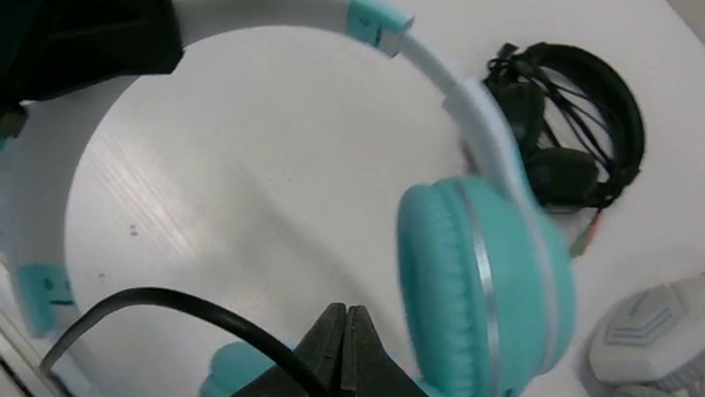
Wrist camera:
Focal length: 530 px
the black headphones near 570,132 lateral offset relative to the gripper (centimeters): right: 19.0
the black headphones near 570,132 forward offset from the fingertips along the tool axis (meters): 0.311
